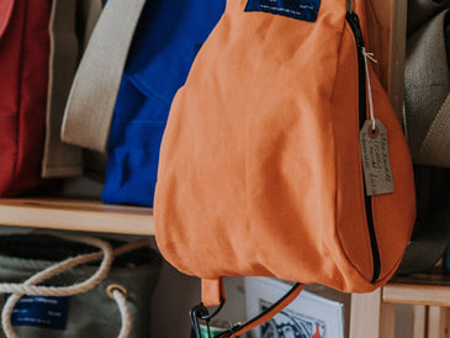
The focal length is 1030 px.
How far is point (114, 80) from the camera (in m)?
1.291
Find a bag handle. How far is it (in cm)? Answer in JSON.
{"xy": [128, 12], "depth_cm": 129.2}
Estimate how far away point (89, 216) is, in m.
1.211
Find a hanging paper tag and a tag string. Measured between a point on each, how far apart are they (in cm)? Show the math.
Hanging paper tag: at (376, 158), depth ≈ 102.3 cm
Tag string: at (368, 85), depth ≈ 104.3 cm
Offset in the image plane ≈ 7.2 cm
Depth offset = 104.3 − 102.3 = 2.0 cm
Distance = √(offset in the image plane² + depth offset²) = √(7.2² + 2.0²) = 7.5 cm
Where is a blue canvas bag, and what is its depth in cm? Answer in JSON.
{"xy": [169, 14], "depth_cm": 130.4}
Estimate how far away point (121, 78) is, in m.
1.292
